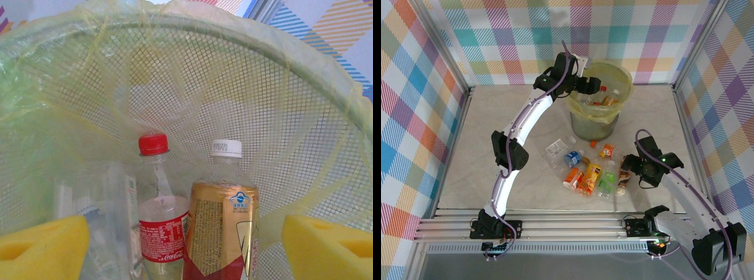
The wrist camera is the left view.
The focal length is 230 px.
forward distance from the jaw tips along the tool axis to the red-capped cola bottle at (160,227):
97 mm
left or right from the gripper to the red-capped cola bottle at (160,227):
Left
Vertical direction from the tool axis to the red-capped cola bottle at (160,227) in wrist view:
Down
